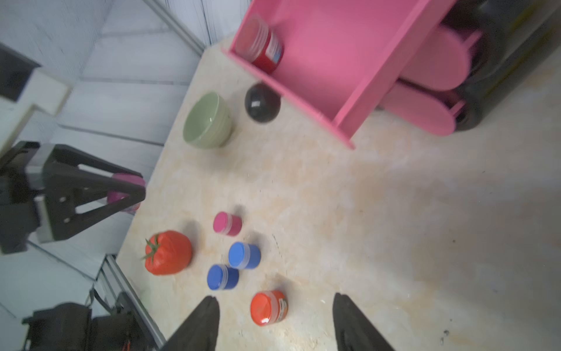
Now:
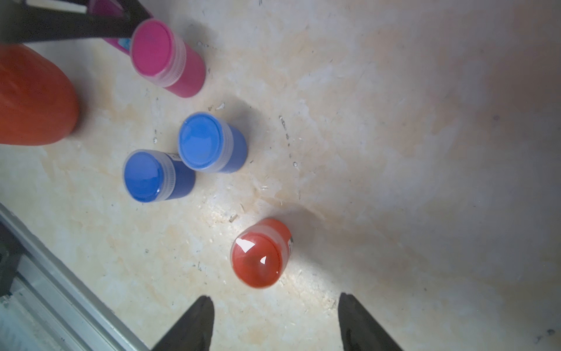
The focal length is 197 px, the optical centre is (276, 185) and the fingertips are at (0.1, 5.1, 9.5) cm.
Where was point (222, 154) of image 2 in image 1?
[245, 257]
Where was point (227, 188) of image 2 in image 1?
[253, 278]
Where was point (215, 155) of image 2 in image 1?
[242, 259]
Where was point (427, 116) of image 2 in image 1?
[332, 218]
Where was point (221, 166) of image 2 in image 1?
[246, 264]
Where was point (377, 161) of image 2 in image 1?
[317, 245]
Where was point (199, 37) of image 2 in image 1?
[239, 209]
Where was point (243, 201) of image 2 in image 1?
[261, 283]
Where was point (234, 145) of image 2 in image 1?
[251, 252]
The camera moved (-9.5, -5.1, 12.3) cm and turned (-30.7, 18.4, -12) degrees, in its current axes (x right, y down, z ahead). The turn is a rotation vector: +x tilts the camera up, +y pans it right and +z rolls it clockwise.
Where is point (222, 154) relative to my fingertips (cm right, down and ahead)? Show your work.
In image 1: (245, 257)
Lens distortion: small
Corrected for the turn = (245, 257) rotated by (30.7, -18.4, 12) degrees = (171, 134)
Shift in x = 171 - 222 = -51 px
Pixels from centre = 171 - 276 = -105 px
Depth = (focal length * move right - pixels from centre * move ahead) / shift = (197 * (-9.5) - (-105) * 12.3) / (-51) = (-1871.5 - (-1291.5)) / (-51) = -580 / (-51) = 11.4 cm
Right of the camera = (x - centre x) * depth / focal length = (222 - 276) * 11.4 / 197 = -3.1 cm
Down from the camera = (y - centre y) * depth / focal length = (154 - 185) * 11.4 / 197 = -1.8 cm
From the fingertips = (right, down, depth) - fingertips = (-3.1, -1.8, 11.4) - (0.1, 5.1, 9.5) = (-3.2, -6.9, 1.9) cm
Between the fingers? no
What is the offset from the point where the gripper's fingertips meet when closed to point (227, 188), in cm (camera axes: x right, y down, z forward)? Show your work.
In image 1: (253, 278)
Lens distortion: small
Corrected for the turn = (253, 278) rotated by (30.7, -18.4, 12) degrees = (180, 156)
Shift in x = 180 - 227 = -47 px
Pixels from centre = 180 - 276 = -96 px
Depth = (focal length * move right - pixels from centre * move ahead) / shift = (197 * (-9.5) - (-96) * 12.3) / (-47) = (-1871.5 - (-1180.8)) / (-47) = -690.7 / (-47) = 14.7 cm
Right of the camera = (x - centre x) * depth / focal length = (227 - 276) * 14.7 / 197 = -3.7 cm
Down from the camera = (y - centre y) * depth / focal length = (188 - 185) * 14.7 / 197 = 0.2 cm
From the fingertips = (right, down, depth) - fingertips = (-3.7, 0.2, 14.7) - (0.1, 5.1, 9.5) = (-3.8, -4.9, 5.2) cm
Between the fingers? no
